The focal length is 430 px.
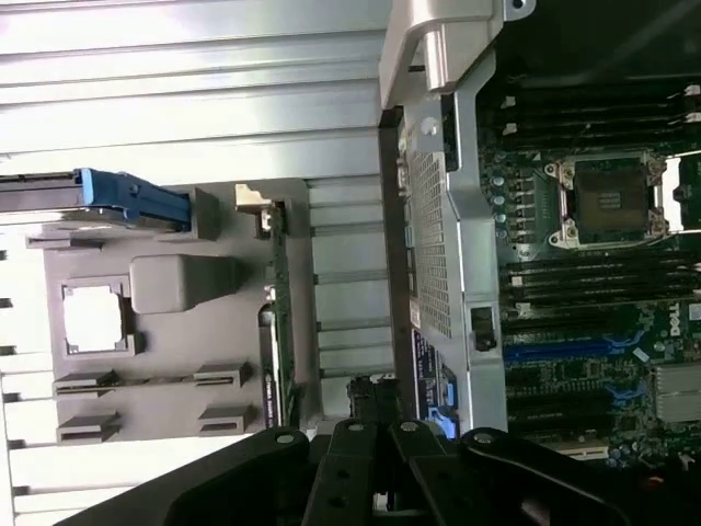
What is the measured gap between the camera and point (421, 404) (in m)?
0.346

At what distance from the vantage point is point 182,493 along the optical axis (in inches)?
3.08

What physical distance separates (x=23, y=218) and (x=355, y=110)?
0.795 ft

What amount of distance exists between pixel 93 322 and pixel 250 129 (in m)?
0.198

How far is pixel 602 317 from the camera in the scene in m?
0.344

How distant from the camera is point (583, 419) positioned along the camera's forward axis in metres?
0.347

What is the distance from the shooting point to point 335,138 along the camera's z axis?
0.353m

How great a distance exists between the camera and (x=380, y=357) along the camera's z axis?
35.9 centimetres

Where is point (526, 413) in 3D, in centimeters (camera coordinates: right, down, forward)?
(14.3, 11.8, 34.7)

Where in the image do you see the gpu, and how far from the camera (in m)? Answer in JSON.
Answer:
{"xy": [272, 328], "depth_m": 0.279}

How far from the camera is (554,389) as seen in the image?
34.7 cm

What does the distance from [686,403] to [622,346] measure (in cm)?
6.9

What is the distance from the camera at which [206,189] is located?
0.350 meters

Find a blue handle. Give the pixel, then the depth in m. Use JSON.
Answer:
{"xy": [131, 196], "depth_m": 0.225}

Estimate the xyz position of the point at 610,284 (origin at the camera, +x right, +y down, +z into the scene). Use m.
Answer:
(0.210, 0.013, 0.343)

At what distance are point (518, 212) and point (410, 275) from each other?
0.330 ft
